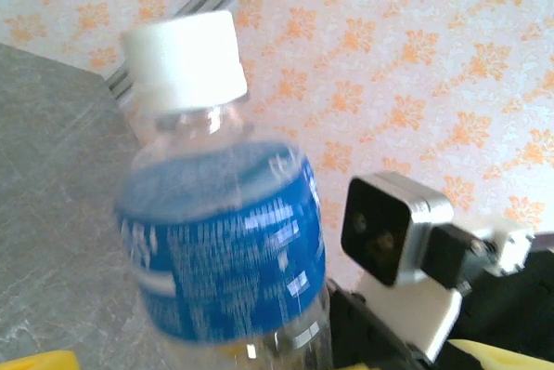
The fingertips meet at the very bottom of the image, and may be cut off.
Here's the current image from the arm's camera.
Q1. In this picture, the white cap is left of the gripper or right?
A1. Left.

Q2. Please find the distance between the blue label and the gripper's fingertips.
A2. 2.3 centimeters.

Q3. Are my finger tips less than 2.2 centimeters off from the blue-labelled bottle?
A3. No.

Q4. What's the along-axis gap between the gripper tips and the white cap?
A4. 2.8 centimeters.

